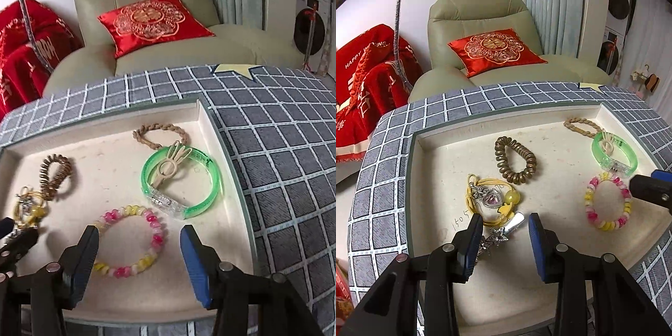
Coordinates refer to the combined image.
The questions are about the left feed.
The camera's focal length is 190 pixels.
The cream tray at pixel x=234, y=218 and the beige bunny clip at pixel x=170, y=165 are 7.8 centimeters apart.
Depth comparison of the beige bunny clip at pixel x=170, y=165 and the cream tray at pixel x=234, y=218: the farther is the beige bunny clip.
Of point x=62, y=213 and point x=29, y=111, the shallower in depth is point x=62, y=213.
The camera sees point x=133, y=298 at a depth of 12.9 centimeters.
